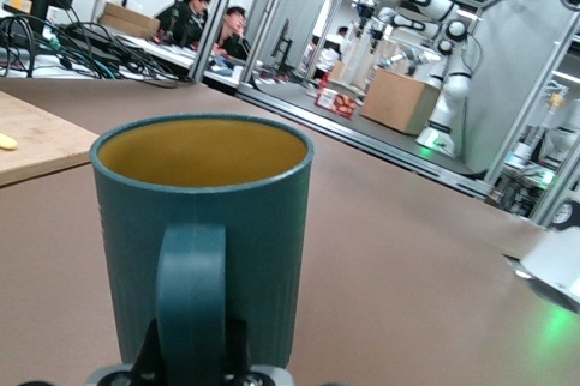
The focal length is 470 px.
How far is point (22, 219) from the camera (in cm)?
38.5
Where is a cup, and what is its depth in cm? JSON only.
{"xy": [202, 192], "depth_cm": 13.1}
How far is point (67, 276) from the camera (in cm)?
33.5
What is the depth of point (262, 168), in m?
0.191
